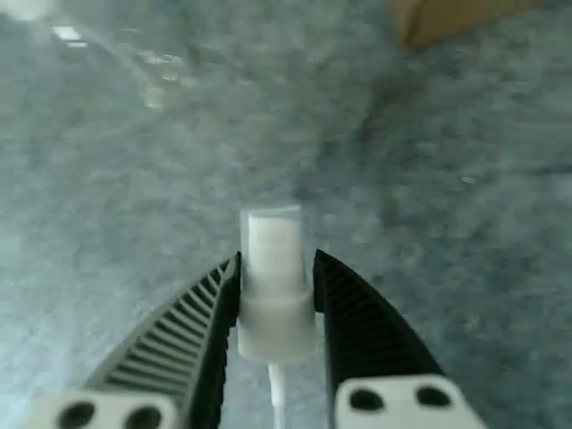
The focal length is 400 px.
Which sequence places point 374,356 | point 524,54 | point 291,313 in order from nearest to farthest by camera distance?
point 374,356, point 291,313, point 524,54

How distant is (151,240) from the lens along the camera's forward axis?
25.1 cm

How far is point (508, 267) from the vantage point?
8.33 inches

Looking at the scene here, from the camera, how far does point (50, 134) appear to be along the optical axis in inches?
10.56

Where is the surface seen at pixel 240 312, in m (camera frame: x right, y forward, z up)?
(-0.013, 0.126, -0.029)

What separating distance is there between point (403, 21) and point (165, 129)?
0.484 feet

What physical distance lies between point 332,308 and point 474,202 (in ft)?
0.468

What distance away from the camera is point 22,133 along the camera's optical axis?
10.78 inches

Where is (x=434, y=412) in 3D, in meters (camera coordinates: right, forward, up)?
(0.026, 0.070, -0.033)

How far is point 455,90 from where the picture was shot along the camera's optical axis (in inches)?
8.46

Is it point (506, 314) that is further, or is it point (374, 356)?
point (506, 314)

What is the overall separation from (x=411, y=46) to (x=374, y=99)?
0.033 metres

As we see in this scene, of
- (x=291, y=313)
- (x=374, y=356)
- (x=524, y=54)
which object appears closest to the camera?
(x=374, y=356)

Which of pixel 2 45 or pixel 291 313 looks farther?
pixel 2 45

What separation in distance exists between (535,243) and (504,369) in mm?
68

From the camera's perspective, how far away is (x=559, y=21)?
205mm

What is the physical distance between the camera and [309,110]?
0.230m

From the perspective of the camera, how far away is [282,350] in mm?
124

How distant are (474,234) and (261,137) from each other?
12.9 cm

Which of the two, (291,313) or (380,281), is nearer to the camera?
(291,313)

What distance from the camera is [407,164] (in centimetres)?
22.0

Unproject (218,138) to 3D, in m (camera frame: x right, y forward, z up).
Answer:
(-0.039, 0.241, 0.047)

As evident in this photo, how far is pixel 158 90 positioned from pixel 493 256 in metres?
0.215
